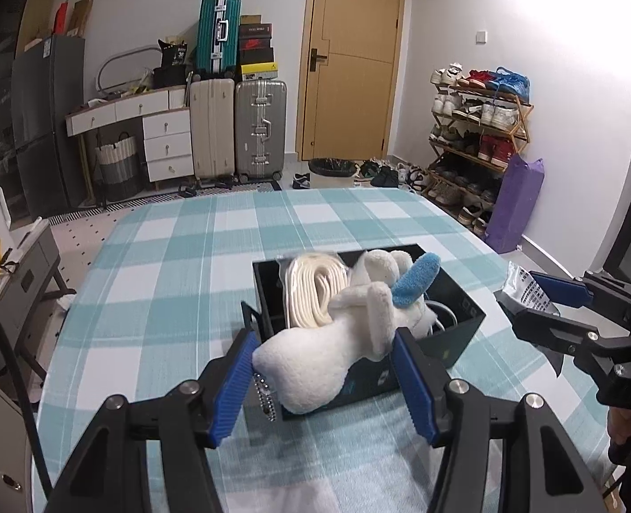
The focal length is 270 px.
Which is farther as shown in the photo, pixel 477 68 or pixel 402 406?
pixel 477 68

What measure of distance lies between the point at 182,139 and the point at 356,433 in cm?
190.2

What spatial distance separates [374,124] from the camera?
7.805 ft

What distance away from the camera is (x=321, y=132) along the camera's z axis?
90.25 inches

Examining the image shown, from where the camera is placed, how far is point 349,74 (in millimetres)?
2029

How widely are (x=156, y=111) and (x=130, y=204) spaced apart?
647mm

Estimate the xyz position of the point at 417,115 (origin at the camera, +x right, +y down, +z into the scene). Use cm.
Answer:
(89.8, -126.9, 208.7)

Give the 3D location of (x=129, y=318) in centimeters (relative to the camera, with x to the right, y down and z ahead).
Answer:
(-21.3, 6.9, 25.5)

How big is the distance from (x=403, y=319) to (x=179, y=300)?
261 mm

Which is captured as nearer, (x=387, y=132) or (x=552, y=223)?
(x=552, y=223)

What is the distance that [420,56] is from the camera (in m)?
1.81

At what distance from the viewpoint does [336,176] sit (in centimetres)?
125.5

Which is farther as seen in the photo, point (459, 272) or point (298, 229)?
point (298, 229)

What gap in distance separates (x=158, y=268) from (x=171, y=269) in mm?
21

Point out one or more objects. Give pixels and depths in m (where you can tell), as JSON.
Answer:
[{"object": "cream rolled cloth", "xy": [309, 291], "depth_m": 0.203}, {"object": "black bin", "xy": [332, 171], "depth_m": 1.239}, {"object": "black box", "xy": [456, 318]}, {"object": "white plush toy", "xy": [327, 349], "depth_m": 0.108}, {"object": "shoe rack", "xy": [479, 144], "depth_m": 1.328}]

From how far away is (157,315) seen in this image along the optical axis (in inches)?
10.46

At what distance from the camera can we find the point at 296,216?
0.48 metres

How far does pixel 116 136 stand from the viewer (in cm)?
157.7
